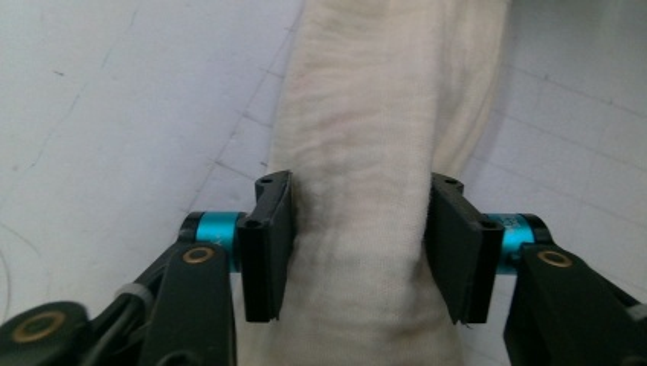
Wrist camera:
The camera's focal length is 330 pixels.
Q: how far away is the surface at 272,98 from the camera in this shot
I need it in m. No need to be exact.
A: 0.12 metres
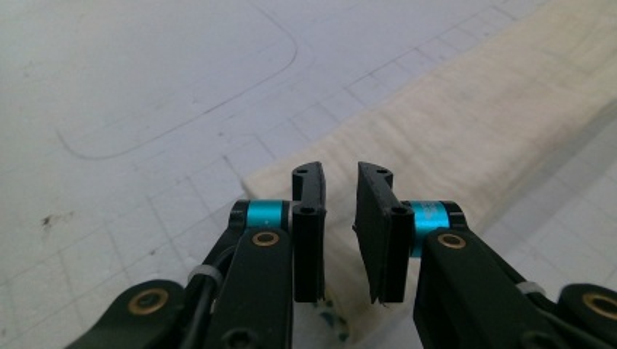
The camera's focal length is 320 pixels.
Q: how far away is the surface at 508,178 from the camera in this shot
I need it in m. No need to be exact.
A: 0.14 metres
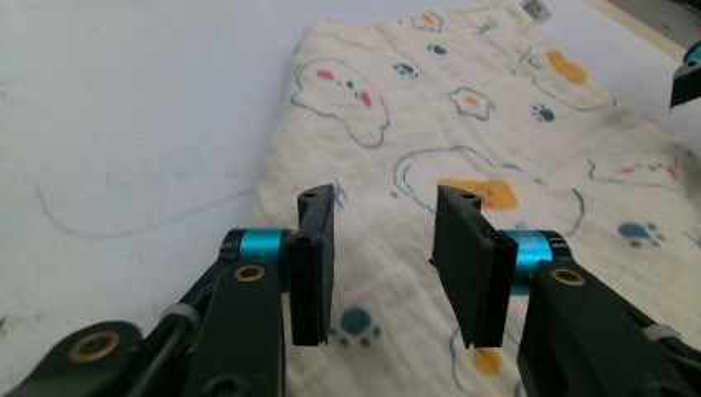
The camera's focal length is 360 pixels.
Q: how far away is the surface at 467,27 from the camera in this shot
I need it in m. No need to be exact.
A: 0.29 metres
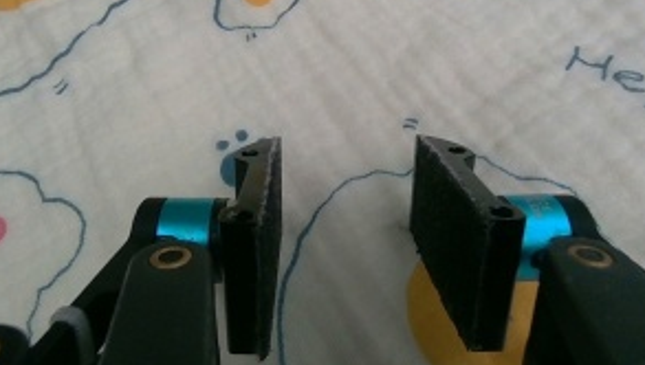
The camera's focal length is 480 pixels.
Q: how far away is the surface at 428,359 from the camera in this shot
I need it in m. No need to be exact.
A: 0.10 metres
